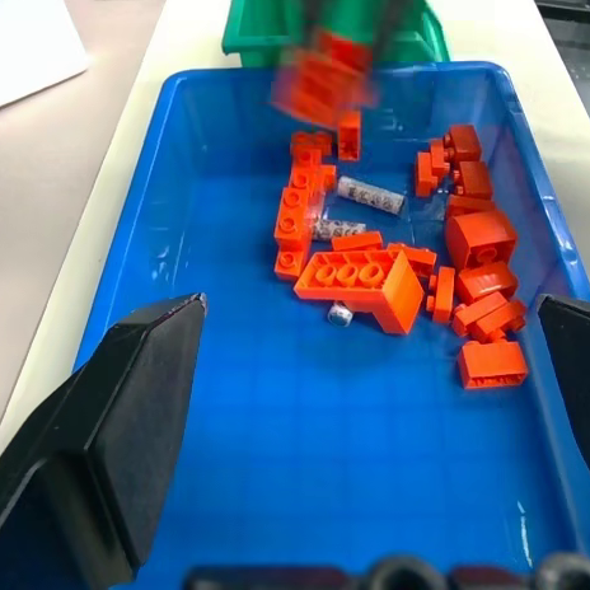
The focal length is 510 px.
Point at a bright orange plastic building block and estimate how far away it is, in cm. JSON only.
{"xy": [497, 364], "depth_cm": 24.7}
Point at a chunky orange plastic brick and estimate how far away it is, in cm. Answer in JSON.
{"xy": [480, 281], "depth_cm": 26.8}
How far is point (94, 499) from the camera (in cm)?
6.1
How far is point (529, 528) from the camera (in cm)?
21.7
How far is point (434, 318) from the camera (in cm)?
27.7
